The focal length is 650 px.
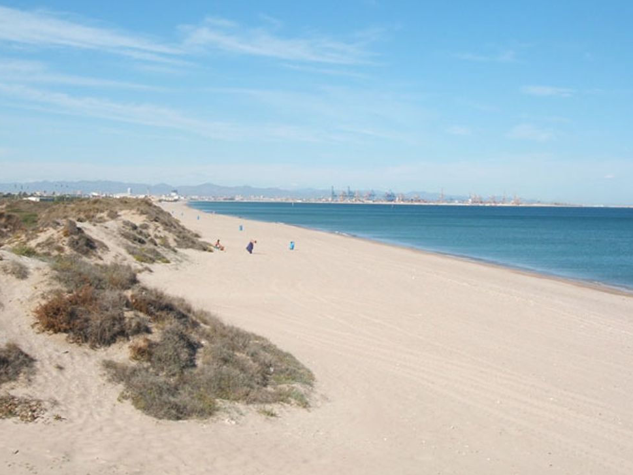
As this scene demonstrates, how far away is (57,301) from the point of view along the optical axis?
1145 centimetres

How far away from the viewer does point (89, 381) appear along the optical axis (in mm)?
10067

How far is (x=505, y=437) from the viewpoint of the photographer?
10009 millimetres

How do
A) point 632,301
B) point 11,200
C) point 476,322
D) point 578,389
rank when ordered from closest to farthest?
point 578,389
point 476,322
point 632,301
point 11,200

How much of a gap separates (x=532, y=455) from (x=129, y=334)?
22.5 ft

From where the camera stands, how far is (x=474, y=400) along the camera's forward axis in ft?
38.3

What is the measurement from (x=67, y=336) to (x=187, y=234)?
2804cm

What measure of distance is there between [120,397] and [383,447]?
397 centimetres

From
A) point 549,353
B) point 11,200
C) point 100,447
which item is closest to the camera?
point 100,447

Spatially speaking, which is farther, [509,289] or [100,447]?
[509,289]

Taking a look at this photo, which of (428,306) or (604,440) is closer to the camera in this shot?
(604,440)

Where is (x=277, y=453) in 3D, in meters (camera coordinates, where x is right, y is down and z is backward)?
(-0.53, 2.92, -8.81)

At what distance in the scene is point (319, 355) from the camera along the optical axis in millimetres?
14091

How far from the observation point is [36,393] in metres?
9.37

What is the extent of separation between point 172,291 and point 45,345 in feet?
34.4

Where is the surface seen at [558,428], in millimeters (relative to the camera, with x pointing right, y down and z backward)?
(3914, 3090, -10508)

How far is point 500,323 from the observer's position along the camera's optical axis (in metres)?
19.2

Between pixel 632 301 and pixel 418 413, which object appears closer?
pixel 418 413

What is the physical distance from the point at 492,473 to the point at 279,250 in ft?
103

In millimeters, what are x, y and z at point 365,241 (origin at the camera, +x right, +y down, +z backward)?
(4499, 372, -59929)

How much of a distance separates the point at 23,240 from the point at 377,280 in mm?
13870

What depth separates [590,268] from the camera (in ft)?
133

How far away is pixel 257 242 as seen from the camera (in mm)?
45541
